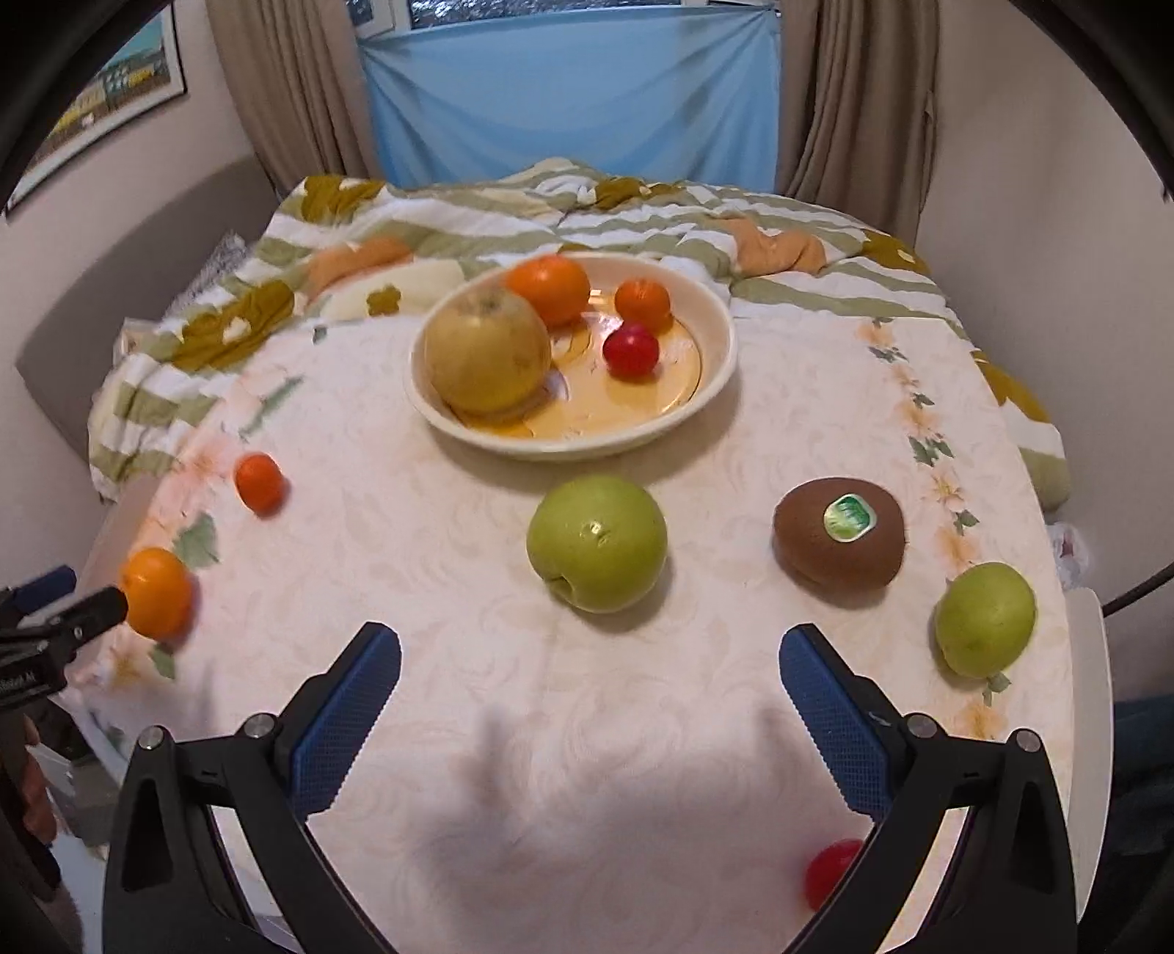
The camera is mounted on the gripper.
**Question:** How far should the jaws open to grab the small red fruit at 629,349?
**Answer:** 3.2 centimeters

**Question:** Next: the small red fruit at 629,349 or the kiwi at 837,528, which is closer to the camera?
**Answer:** the kiwi

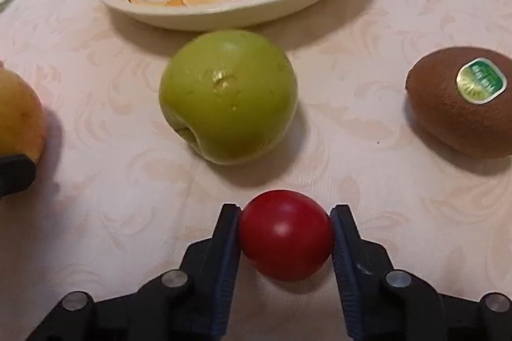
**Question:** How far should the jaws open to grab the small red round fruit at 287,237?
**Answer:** 3.0 centimeters

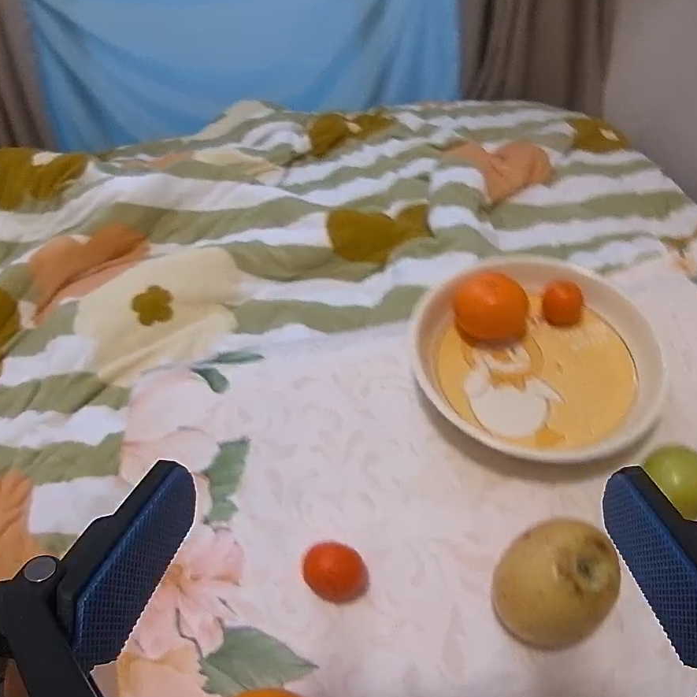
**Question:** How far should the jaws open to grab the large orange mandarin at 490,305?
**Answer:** 5.9 centimeters

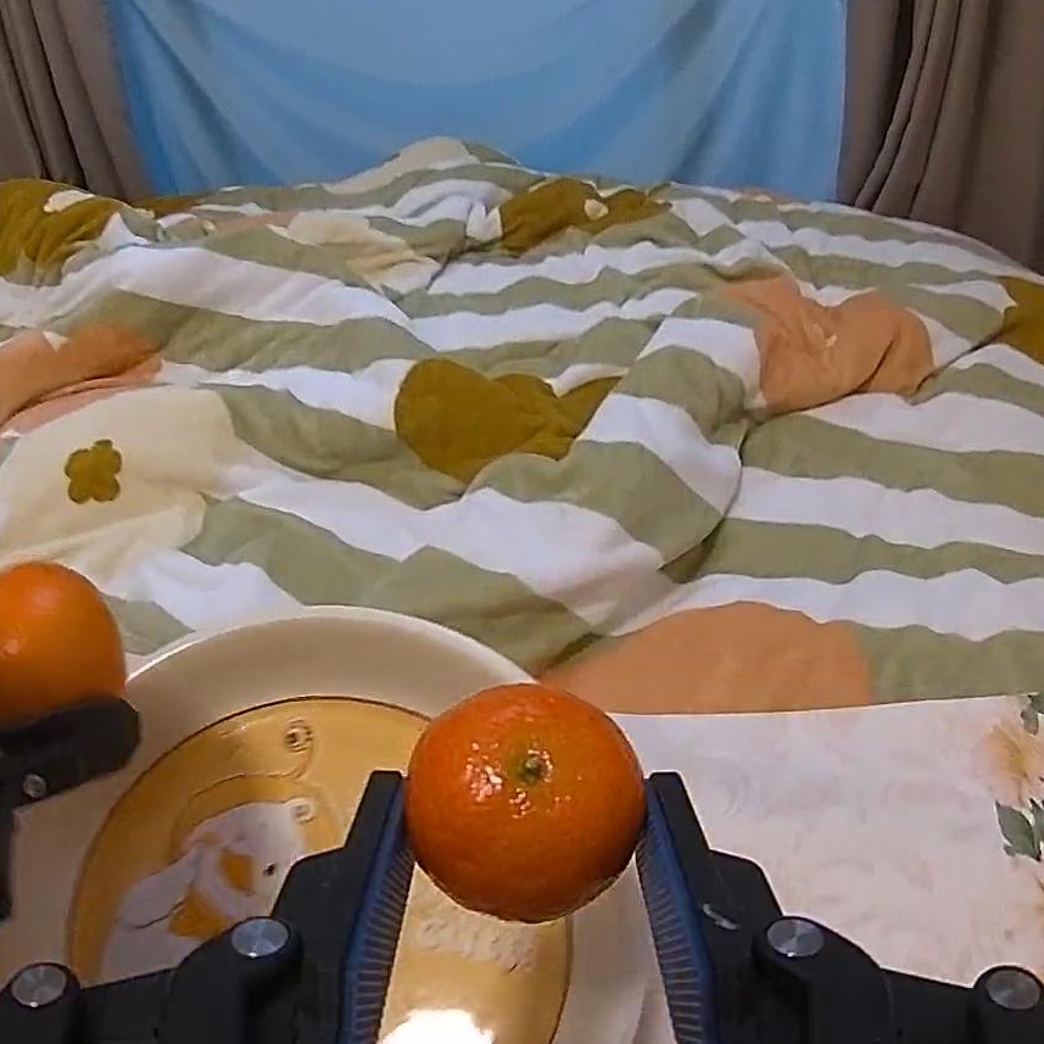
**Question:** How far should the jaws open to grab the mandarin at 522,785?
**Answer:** 3.6 centimeters

